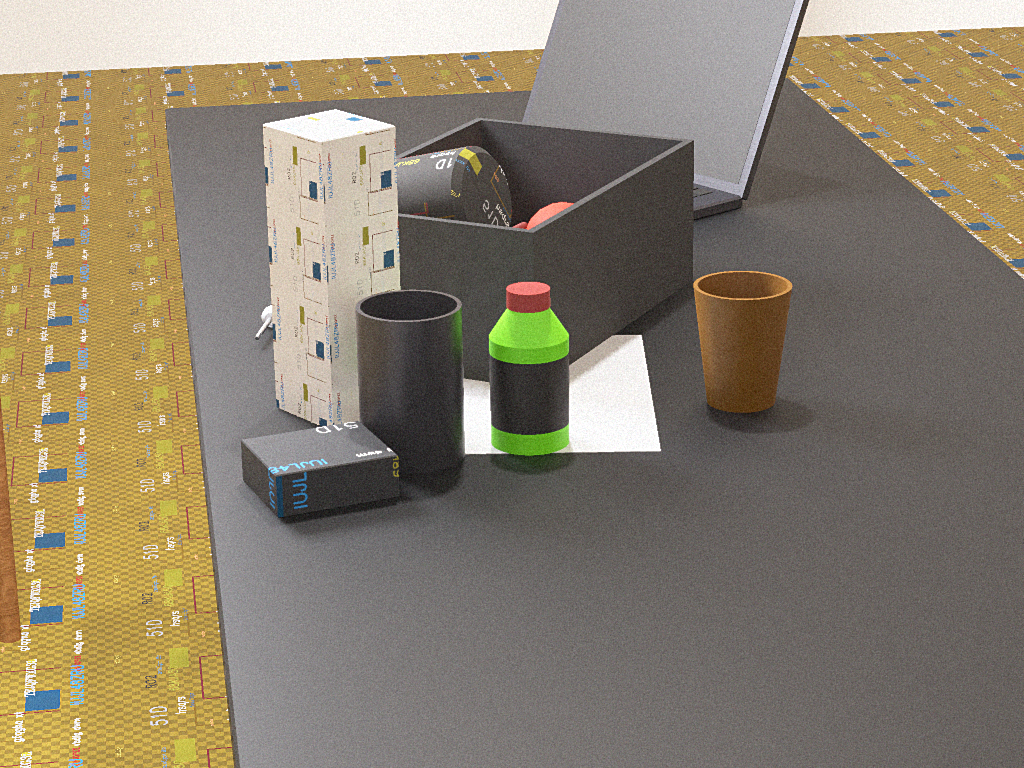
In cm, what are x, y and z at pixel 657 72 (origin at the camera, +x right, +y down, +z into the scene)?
(13.9, -29.8, 244.3)

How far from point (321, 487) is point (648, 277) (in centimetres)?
47.7

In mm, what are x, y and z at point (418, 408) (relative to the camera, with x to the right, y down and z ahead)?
(-63, 16, 1711)

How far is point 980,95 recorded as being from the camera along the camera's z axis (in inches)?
231.36

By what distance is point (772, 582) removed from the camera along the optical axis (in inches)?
60.92

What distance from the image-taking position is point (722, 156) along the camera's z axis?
2364mm

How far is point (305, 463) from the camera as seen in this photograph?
1.664m

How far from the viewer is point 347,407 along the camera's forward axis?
5.926 ft

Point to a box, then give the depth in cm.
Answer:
[319, 469], 165.6 cm

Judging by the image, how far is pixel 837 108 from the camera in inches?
227.43

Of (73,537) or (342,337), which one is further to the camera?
(73,537)

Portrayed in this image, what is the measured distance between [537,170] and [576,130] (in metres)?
0.053

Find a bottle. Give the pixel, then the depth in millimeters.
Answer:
[529,375], 1735 millimeters

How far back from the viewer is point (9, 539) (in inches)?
122.86

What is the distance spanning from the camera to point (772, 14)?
7.712ft

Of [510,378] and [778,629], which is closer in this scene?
[778,629]

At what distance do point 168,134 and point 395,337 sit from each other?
102.3 centimetres

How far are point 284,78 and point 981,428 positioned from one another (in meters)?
4.518

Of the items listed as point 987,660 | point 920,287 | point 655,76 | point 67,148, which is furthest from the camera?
point 67,148
